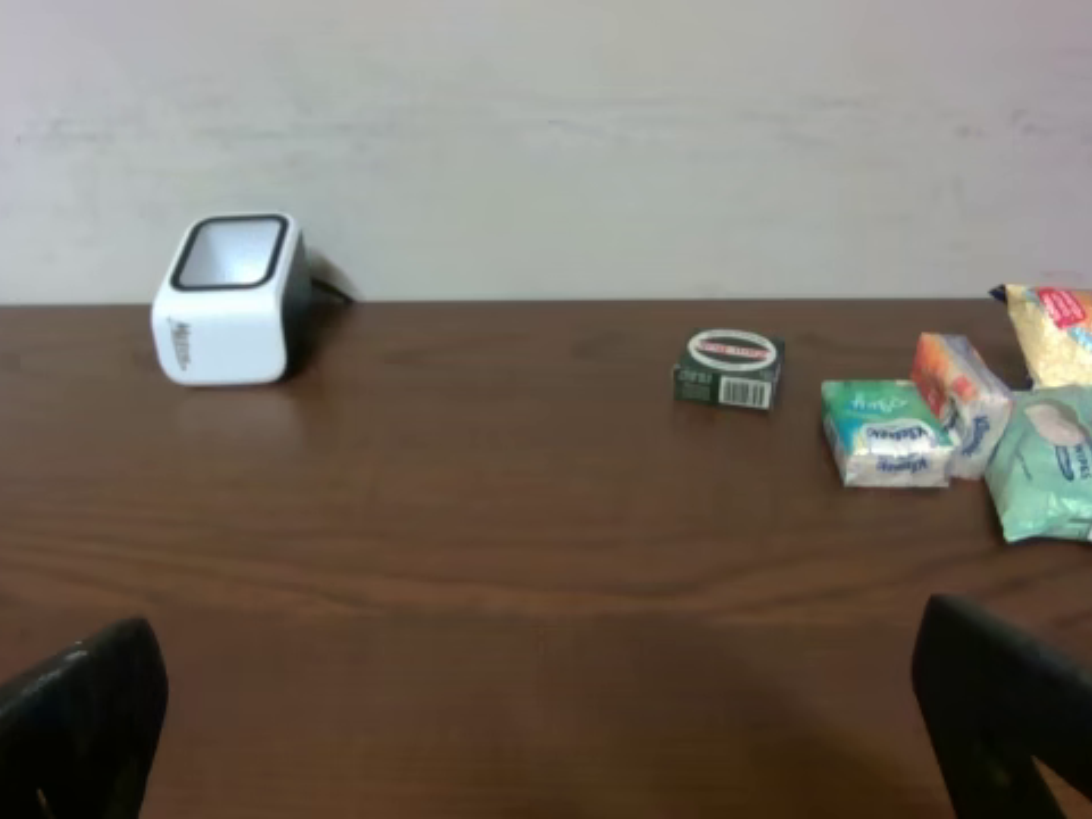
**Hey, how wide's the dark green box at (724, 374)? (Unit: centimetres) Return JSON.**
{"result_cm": 6.0}

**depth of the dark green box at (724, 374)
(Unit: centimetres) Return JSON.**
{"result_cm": 45.5}

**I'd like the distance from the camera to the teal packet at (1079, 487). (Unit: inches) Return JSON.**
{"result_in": 13.4}

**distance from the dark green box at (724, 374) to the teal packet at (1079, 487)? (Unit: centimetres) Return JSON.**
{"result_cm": 18.6}

